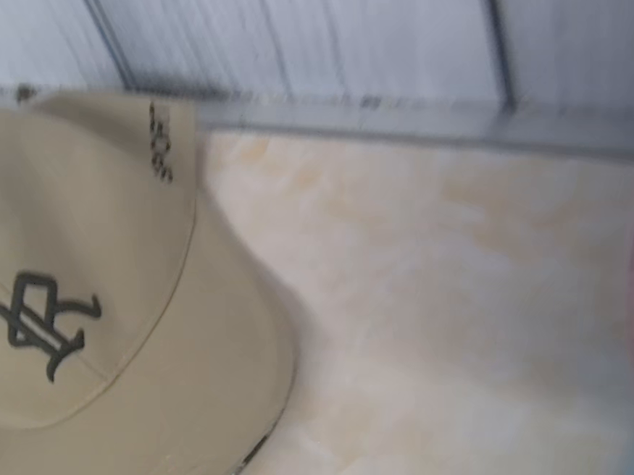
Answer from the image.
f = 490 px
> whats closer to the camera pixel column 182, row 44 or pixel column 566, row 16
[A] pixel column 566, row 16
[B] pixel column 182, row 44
A
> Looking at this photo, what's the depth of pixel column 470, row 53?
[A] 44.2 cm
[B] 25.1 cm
B
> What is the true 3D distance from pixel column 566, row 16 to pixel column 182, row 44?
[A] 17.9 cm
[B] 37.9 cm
A
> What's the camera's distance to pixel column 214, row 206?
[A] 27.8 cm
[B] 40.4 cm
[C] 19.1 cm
A
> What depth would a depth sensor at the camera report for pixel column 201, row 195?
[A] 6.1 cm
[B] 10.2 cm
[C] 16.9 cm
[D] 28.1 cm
D
